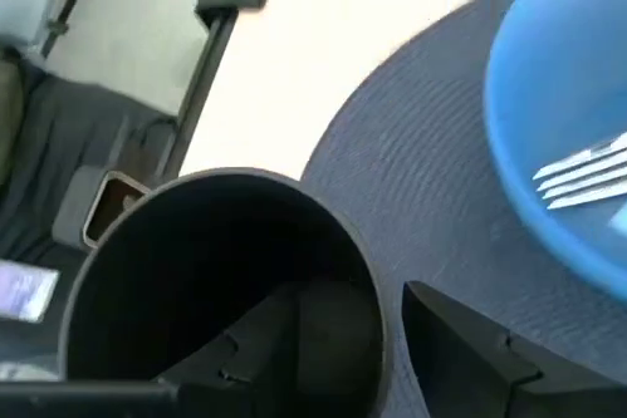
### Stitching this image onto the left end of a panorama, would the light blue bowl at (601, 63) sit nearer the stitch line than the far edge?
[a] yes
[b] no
[a] yes

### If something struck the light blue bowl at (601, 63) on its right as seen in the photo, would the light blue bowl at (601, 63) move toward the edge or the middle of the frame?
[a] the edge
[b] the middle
[b] the middle

